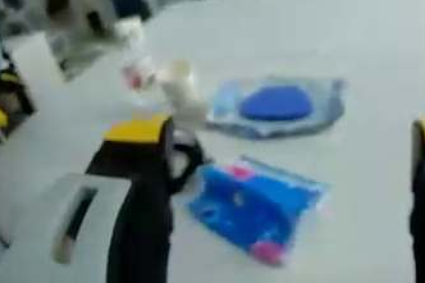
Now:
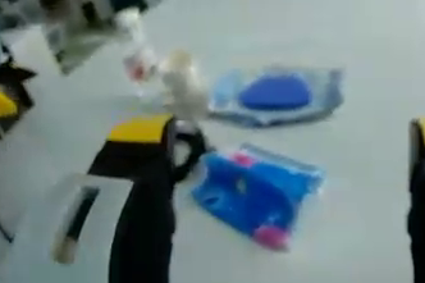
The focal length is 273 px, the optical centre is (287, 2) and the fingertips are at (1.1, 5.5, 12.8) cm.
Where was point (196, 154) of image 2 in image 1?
[193, 165]
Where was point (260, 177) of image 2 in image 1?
[257, 191]
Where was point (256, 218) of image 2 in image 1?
[253, 233]
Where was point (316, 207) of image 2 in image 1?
[314, 222]
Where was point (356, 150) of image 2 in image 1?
[357, 163]
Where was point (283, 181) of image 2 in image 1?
[281, 195]
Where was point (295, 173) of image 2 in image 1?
[293, 187]
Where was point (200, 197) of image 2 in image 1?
[196, 210]
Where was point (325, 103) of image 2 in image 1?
[327, 114]
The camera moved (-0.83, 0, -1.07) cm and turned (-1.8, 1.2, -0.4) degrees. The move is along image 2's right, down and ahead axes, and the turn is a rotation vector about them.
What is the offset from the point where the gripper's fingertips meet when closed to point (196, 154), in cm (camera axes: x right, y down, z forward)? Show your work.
In image 1: (193, 165)
Lens distortion: too large to triangulate
Depth: about 30.6 cm
Right of the camera: about -12.1 cm
Down from the camera: about 20.1 cm
From the fingertips = (right, down, depth) - fingertips = (-12.1, 20.1, 30.6) - (1.1, 5.5, 12.8) = (-13.2, 14.6, 17.8) cm
Would the fingertips close on that exact spot? no
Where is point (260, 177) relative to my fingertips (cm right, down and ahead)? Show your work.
In image 1: (257, 191)
Lens distortion: too large to triangulate
Depth: about 24.8 cm
Right of the camera: about -2.9 cm
Down from the camera: about 18.8 cm
From the fingertips = (right, down, depth) - fingertips = (-2.9, 18.8, 24.8) - (1.1, 5.5, 12.8) = (-4.0, 13.3, 12.0) cm
Would the fingertips close on that exact spot? no
